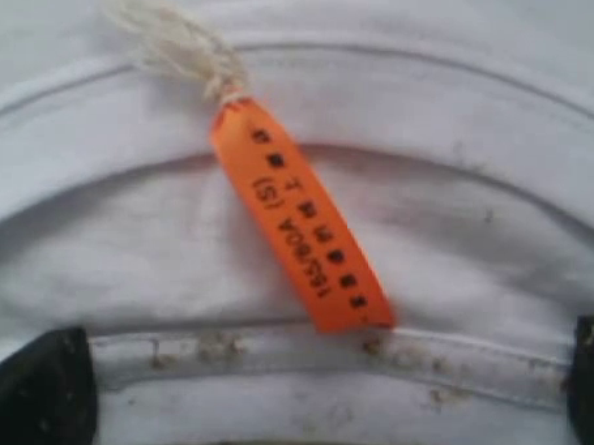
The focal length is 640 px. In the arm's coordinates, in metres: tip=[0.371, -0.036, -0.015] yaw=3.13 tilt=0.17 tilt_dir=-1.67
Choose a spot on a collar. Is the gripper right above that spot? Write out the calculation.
Collar: pixel (340, 364)
Going straight down, the gripper lands at: (332, 370)
Gap right in the image ≈ 0.001 m
Gap up in the image ≈ 0.002 m
Image right, in the arm's axes = (cos(yaw), sin(yaw)) = (cos(3.13), sin(3.13)) = (-1.000, 0.012)
Image up, in the arm's axes = (-sin(yaw), cos(yaw)) = (-0.012, -1.000)
Move = gap right × image right + gap up × image up = 0.001 × (-1.000, 0.012) + 0.002 × (-0.012, -1.000) = (-0.001, -0.002) m
Target = tip + move = (0.371, -0.036) + (-0.001, -0.002) = (0.370, -0.038) m
Distance to move = √((-0.001)² + (-0.002)²) = 0.002 m
Lined up (within 0.02 m)? 0.002 < 0.02, so yes
